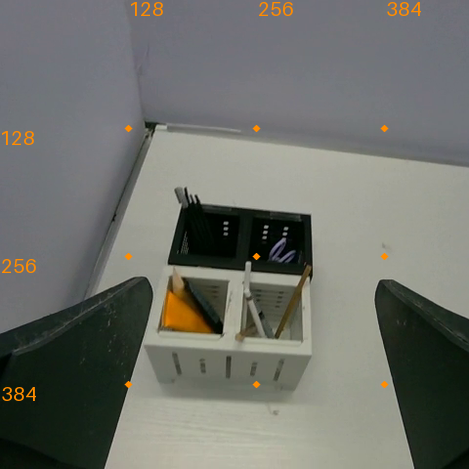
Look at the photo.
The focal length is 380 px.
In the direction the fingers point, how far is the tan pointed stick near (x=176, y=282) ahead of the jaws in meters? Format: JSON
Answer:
{"estimate_m": 0.168}
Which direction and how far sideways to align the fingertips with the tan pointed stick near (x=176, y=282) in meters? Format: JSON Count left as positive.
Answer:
{"left_m": 0.116}
